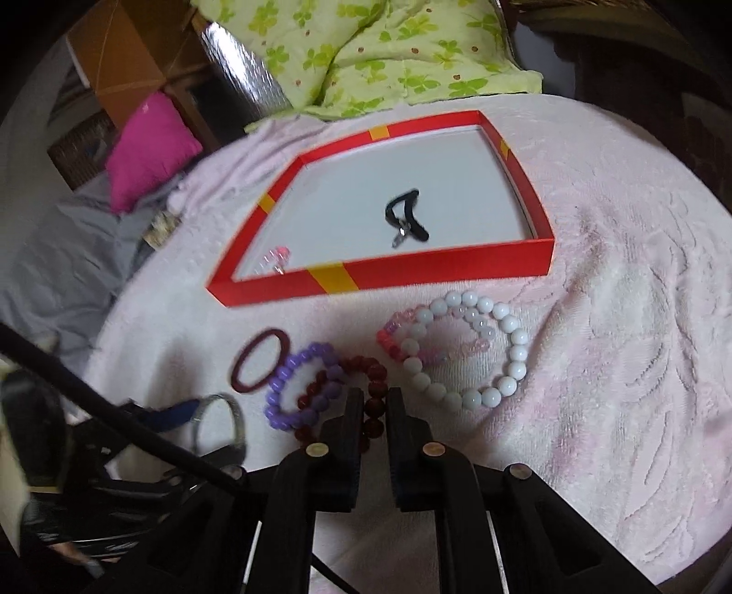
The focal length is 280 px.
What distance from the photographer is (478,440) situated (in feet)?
0.38

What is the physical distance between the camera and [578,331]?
4.78 inches

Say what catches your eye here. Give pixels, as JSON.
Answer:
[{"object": "white bead bracelet", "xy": [476, 352]}, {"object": "pink bead bracelet", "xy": [398, 343]}, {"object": "dark red bead bracelet", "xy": [366, 379]}]

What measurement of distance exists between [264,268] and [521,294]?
0.697ft

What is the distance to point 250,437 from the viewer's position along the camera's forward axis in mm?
160

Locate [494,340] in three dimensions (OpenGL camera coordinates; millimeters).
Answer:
(65, -10, -139)

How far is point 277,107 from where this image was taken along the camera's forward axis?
0.78 metres

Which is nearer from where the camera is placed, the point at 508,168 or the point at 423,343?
the point at 423,343

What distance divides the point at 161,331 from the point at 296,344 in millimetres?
232

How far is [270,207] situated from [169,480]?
29.7 cm

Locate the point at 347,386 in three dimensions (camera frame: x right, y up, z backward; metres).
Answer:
(-0.013, -0.036, -0.154)

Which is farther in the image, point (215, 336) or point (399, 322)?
point (215, 336)

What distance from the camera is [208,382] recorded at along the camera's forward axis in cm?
20.1

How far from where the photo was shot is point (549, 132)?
0.25m

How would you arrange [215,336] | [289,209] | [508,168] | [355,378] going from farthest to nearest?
[289,209], [215,336], [508,168], [355,378]

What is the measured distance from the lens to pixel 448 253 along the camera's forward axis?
0.15 metres

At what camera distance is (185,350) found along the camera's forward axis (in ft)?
0.79

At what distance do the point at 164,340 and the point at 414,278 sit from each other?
0.29 meters
